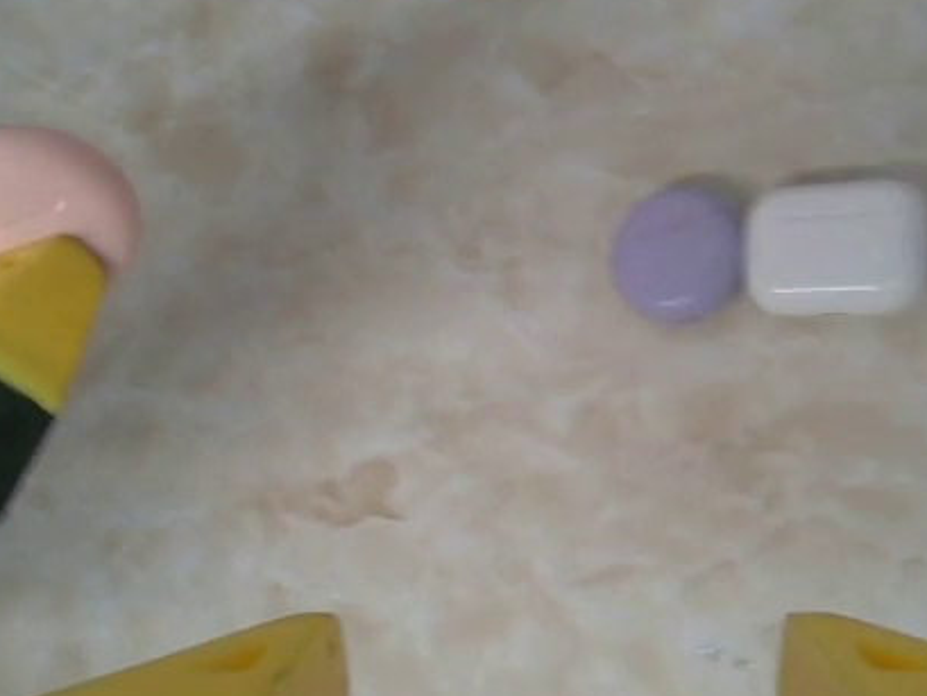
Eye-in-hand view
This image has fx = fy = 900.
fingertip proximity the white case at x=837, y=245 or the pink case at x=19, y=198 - The pink case.
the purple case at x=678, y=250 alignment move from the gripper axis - Right by 4.2 cm, down by 4.1 cm.
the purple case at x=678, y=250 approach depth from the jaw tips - 22.2 cm.
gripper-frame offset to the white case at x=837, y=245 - Right by 9.0 cm, down by 3.1 cm, forward by 20.0 cm.
